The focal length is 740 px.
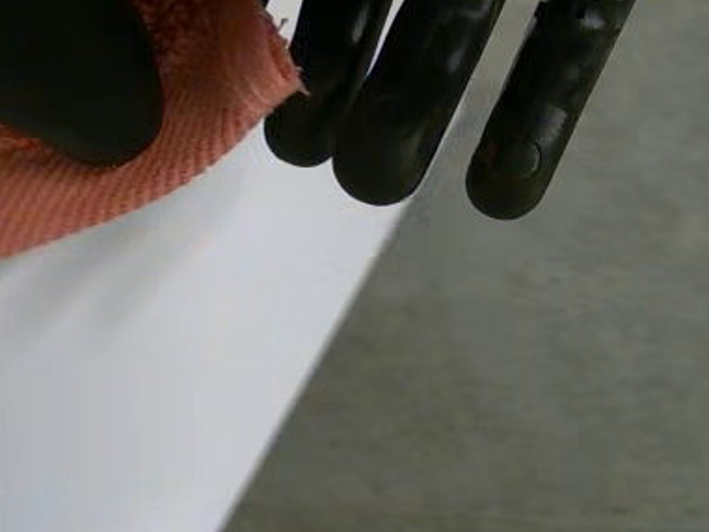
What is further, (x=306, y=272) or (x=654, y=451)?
(x=654, y=451)

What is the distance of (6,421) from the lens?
0.639ft

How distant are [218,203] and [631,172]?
0.46 m

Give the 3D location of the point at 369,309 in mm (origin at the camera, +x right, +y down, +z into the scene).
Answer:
(15, 48, 838)

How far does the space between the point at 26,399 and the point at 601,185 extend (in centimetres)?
56.3

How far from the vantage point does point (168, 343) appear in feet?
0.84

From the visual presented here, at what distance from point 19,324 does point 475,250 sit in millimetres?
583

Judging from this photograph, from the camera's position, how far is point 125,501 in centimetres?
23.2

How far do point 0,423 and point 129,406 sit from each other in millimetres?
49

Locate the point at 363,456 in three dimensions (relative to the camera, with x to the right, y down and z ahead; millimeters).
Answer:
(10, 247, 976)

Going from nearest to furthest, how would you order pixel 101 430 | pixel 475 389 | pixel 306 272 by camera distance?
pixel 101 430
pixel 306 272
pixel 475 389

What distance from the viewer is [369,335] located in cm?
85.8

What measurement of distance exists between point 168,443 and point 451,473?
727 mm

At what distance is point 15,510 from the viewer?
19.6 centimetres

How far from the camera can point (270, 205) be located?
32.5cm

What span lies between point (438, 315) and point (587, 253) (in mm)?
173

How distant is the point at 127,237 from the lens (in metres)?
0.24

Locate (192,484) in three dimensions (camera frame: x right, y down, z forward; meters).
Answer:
(-0.058, 0.078, 0.261)

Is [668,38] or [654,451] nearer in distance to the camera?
[668,38]

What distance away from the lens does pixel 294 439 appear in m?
1.01

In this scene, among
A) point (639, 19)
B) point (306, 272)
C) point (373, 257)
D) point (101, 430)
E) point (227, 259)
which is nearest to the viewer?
point (101, 430)

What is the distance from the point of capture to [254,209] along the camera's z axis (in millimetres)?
312

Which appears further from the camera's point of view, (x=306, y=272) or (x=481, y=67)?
(x=481, y=67)
